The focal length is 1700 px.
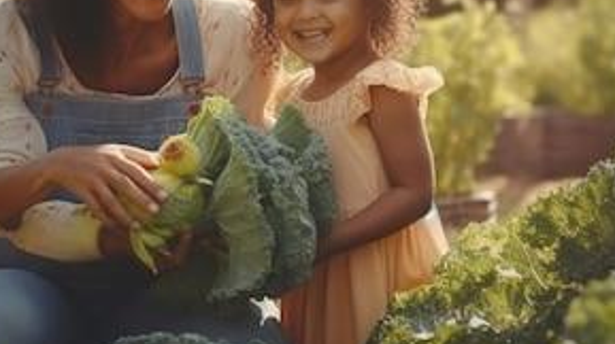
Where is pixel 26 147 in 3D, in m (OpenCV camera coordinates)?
(-0.70, -0.06, 4.22)

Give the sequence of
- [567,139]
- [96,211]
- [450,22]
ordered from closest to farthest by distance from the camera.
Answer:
[96,211] < [450,22] < [567,139]

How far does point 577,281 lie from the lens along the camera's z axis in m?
3.78

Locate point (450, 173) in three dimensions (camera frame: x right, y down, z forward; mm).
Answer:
(713, 5, 8511)

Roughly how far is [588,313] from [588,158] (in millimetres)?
8810

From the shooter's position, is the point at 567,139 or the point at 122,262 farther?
the point at 567,139

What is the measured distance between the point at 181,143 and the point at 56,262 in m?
0.69

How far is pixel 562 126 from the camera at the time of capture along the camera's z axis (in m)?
11.6

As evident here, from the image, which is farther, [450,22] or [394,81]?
[450,22]

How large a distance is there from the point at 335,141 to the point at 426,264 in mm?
407

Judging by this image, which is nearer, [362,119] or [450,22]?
[362,119]

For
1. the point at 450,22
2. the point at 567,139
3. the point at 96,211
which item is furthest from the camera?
the point at 567,139

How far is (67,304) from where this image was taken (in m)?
4.31

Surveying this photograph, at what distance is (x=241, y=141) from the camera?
383cm

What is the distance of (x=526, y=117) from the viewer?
454 inches

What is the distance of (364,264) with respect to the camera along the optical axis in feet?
14.3

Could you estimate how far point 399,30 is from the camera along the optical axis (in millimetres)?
4482

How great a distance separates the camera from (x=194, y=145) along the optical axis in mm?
3877

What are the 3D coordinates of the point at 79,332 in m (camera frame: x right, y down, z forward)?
(-0.58, 0.41, 4.36)

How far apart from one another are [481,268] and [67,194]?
118 centimetres

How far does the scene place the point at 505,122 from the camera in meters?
11.5

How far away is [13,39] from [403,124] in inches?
40.6

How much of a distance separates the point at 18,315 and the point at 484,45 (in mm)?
5091
